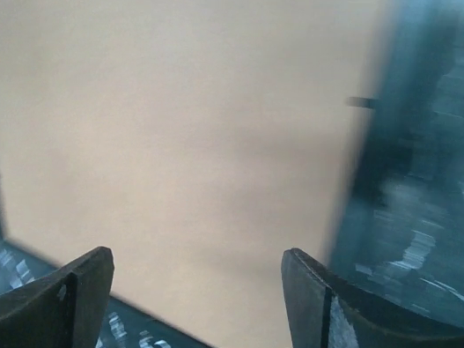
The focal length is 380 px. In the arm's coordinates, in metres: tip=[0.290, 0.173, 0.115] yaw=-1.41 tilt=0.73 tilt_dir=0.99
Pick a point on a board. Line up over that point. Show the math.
Board: pixel (166, 126)
Going straight down, the gripper lands at: (283, 190)
Error right in the picture ≈ -0.078 m
Error up in the picture ≈ 0.029 m
Picture right, in the arm's axes = (cos(yaw), sin(yaw)) = (cos(-1.41), sin(-1.41)) = (0.160, -0.987)
Picture up, in the arm's axes = (-sin(yaw), cos(yaw)) = (0.987, 0.160)
Move = error right × picture right + error up × picture up = -0.078 × (0.160, -0.987) + 0.029 × (0.987, 0.160) = (0.016, 0.082) m
New position = tip + move = (0.290, 0.173) + (0.016, 0.082) = (0.306, 0.255) m
Distance to move = √(0.016² + 0.082²) = 0.084 m
Lined up before the move (within 0.02 m)? 0.084 ≥ 0.02, so no
